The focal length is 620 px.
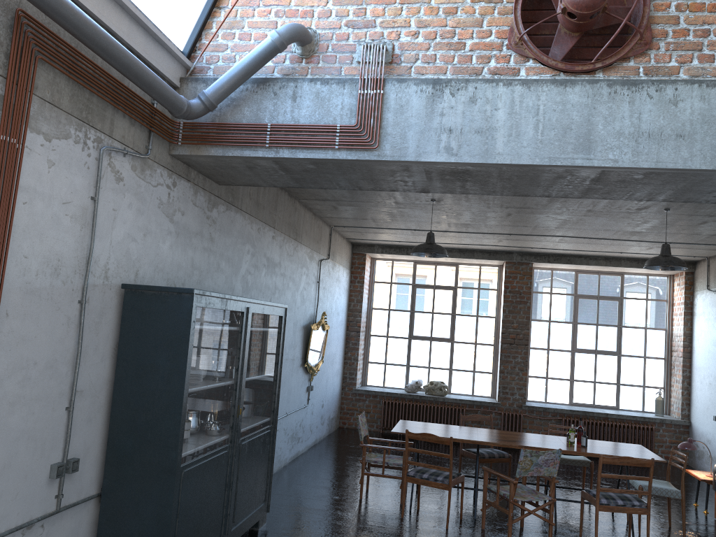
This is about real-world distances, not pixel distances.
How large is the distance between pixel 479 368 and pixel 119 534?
1005 centimetres

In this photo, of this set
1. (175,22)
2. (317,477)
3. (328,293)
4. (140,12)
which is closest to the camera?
(140,12)

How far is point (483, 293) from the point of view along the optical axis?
13.6 metres

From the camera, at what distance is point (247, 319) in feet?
18.2

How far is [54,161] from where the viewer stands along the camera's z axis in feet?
12.4

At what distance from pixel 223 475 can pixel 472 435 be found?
3.55 metres

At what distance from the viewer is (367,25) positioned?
5.10 m

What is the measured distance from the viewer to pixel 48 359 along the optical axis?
151 inches

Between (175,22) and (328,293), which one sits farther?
(328,293)

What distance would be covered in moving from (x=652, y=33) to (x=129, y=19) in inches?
153

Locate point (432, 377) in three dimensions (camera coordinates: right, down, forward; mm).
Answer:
(1630, 2395, 13569)

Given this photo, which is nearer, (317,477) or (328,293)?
(317,477)

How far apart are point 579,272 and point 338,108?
972 cm

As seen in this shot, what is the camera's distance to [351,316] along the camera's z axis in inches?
521

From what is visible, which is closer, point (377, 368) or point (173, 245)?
point (173, 245)

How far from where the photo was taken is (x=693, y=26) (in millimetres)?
4652

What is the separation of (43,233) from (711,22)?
490cm

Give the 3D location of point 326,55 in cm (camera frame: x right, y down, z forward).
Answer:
(-26, -176, 514)

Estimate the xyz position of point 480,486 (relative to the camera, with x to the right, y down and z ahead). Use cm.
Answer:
(175, 310, 883)

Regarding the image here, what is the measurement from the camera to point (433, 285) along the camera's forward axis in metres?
13.8

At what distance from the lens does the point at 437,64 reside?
16.3 ft

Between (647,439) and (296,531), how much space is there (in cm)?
832

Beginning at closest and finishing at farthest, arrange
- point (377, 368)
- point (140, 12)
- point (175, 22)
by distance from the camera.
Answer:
point (140, 12), point (175, 22), point (377, 368)
